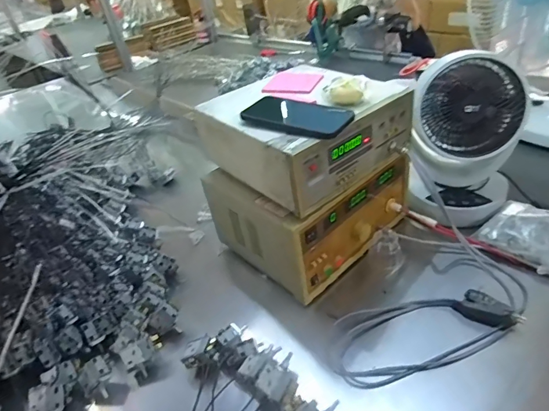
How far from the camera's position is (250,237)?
2.297 ft

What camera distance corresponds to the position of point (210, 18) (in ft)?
6.761

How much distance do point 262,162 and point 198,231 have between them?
0.359m

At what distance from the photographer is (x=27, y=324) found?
663 millimetres

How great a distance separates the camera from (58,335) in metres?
0.647

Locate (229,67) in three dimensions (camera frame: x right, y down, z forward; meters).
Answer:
(-0.184, -0.571, 1.613)

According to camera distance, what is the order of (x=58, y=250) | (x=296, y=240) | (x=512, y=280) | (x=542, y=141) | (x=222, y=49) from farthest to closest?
(x=222, y=49) → (x=542, y=141) → (x=58, y=250) → (x=512, y=280) → (x=296, y=240)

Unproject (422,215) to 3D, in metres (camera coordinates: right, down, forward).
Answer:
(0.297, 0.021, 0.771)

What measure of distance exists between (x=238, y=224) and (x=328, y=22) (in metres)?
1.267

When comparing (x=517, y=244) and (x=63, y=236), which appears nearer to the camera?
(x=517, y=244)

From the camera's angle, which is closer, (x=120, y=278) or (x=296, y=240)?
(x=296, y=240)

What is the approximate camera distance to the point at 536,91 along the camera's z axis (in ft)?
3.655

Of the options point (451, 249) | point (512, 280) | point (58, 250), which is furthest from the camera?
point (58, 250)

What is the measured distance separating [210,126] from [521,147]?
0.824 metres

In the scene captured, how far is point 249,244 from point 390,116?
32.9 cm

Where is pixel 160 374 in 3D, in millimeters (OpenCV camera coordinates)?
(-178, 265, 630)

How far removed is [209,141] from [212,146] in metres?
0.011

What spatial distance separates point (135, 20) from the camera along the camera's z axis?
97.07 inches

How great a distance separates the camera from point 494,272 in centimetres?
66.6

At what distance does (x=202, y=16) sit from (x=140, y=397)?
1.973 meters

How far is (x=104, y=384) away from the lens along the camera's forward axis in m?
0.607

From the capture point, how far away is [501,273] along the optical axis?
663mm

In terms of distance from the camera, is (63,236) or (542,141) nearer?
(63,236)
